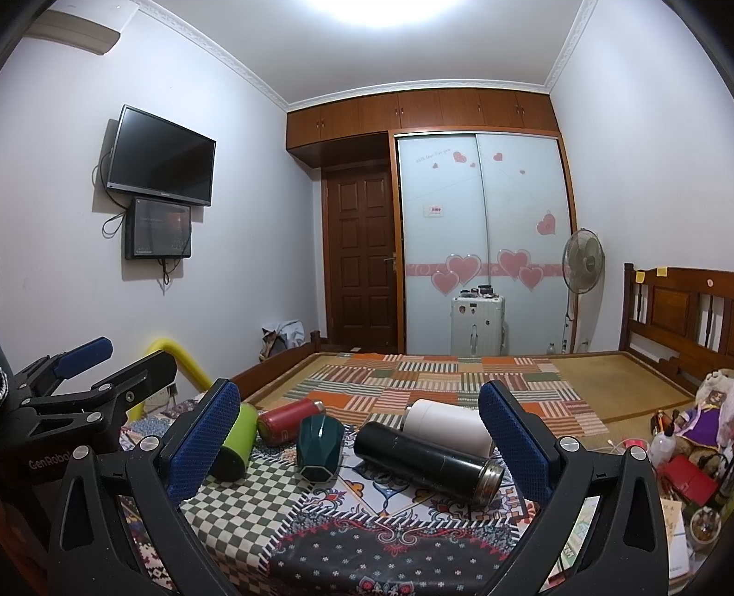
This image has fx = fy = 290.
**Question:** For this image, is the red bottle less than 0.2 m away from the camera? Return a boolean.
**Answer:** False

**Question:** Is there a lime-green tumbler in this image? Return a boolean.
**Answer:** True

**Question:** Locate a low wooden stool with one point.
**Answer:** This image doesn't seem to have a low wooden stool in it.

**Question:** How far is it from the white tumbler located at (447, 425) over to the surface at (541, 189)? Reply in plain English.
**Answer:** My estimate is 2.39 m.

